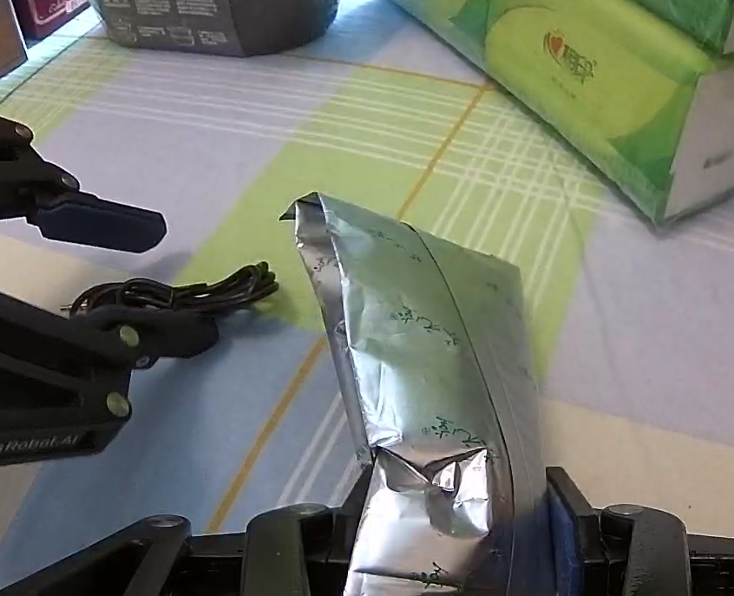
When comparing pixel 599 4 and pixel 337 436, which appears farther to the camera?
pixel 599 4

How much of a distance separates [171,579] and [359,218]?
0.300 feet

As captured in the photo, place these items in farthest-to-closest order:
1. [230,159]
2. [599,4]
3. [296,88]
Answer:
[296,88]
[230,159]
[599,4]

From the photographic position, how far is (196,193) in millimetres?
290

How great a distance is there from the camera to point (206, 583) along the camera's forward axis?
0.087m

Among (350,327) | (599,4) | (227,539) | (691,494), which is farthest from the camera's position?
(599,4)

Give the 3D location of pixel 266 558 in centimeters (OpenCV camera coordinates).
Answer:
(-1.4, 3.4, 8.2)

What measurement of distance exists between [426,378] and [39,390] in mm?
98

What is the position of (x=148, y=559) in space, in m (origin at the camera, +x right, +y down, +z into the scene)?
(-0.030, 0.034, 0.078)

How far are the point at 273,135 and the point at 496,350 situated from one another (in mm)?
216

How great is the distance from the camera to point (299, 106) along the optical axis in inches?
12.94

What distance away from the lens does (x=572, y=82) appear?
0.264m

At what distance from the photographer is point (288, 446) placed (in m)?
0.208

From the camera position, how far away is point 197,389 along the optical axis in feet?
0.734

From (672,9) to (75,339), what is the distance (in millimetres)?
220

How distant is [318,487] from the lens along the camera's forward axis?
0.198m

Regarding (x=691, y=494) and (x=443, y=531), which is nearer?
(x=443, y=531)

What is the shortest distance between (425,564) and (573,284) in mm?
171

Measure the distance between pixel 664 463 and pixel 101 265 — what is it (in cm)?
23.5

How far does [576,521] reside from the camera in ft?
0.315

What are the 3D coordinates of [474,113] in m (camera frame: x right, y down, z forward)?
(0.052, -0.094, 0.316)

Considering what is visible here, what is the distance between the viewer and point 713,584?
0.077 metres

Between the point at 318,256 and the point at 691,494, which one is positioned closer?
the point at 318,256
